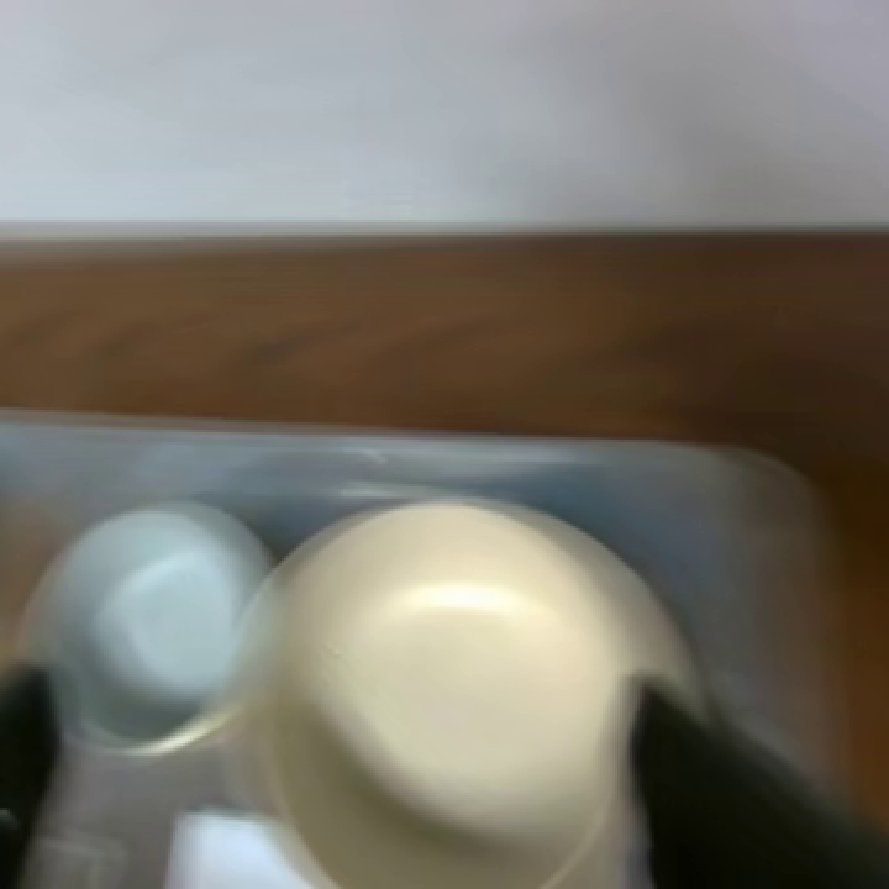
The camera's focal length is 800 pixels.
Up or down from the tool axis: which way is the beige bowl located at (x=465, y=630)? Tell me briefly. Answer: Go down.
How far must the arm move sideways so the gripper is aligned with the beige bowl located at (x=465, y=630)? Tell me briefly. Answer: Just about 59 millimeters right.
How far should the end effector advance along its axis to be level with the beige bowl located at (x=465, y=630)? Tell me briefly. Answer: 230 millimeters ahead.
